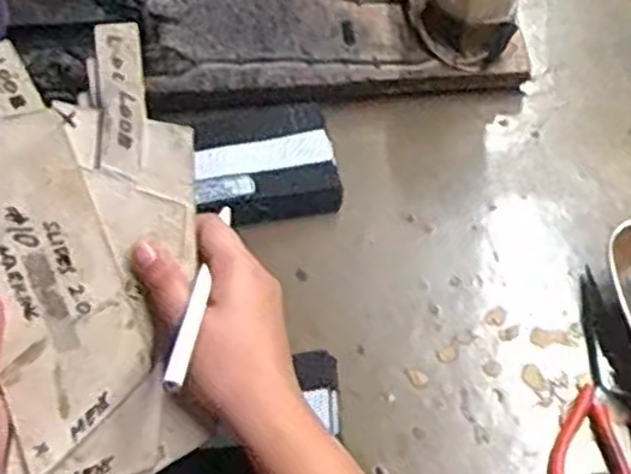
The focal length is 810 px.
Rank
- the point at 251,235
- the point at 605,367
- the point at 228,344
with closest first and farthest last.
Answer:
1. the point at 228,344
2. the point at 605,367
3. the point at 251,235

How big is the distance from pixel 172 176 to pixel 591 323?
28.2 cm

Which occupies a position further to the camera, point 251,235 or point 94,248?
point 251,235

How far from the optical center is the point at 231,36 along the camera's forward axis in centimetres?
62.2

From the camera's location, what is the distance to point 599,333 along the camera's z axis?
51.3cm

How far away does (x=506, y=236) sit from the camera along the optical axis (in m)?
0.556

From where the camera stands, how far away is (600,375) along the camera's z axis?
499 millimetres

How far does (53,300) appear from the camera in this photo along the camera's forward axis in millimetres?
447

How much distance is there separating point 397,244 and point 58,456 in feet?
0.822

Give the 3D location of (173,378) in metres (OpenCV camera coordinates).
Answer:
(-0.062, 0.062, 0.364)

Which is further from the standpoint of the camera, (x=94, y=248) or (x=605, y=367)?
(x=605, y=367)

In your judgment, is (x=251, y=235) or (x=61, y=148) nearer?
(x=61, y=148)

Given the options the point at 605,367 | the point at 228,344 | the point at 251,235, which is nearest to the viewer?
the point at 228,344

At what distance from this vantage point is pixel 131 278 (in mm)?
448

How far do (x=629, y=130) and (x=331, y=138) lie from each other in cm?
23.1

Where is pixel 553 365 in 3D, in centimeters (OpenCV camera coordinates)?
(15.2, 8.2, 50.8)

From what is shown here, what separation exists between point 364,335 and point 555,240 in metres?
0.153

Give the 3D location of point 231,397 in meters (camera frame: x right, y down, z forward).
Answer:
(-0.040, 0.078, 0.399)

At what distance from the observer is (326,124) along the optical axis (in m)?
0.594

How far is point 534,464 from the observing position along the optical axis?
0.475 metres

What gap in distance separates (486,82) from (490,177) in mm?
78

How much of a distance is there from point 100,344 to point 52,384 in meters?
0.031

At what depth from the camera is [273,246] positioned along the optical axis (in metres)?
0.552
